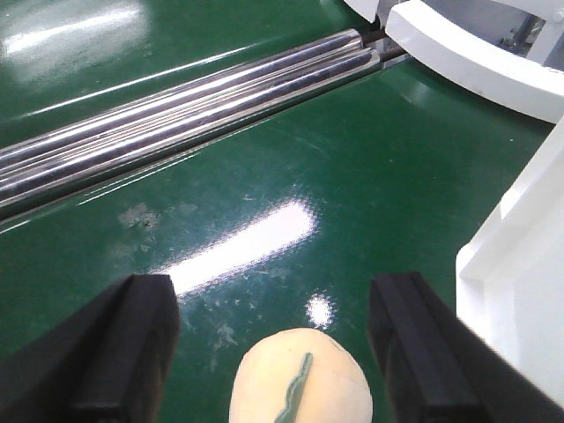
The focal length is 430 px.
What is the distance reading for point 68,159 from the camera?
0.417m

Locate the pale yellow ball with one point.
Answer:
(300, 383)

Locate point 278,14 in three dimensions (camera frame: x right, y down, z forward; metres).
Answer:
(0.013, -0.228, 0.557)

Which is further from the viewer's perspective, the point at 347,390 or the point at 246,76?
the point at 246,76

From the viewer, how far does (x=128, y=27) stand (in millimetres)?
540

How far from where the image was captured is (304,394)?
0.225m

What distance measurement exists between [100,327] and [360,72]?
46.8 cm

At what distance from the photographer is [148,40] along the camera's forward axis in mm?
527

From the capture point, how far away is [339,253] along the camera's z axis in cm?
35.2

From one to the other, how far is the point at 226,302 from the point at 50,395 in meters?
0.269

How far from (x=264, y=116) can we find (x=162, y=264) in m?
0.199

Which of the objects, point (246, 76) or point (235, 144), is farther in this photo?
point (246, 76)

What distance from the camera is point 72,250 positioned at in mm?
352

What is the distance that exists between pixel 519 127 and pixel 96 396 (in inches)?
18.25

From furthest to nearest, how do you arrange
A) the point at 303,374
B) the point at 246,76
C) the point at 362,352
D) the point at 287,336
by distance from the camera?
the point at 246,76
the point at 362,352
the point at 287,336
the point at 303,374

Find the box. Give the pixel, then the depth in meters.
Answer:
[520,265], 0.277 meters

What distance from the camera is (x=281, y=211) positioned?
0.377 metres

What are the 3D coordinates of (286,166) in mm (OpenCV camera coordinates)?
(17, -25, 407)

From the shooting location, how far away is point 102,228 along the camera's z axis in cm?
36.5
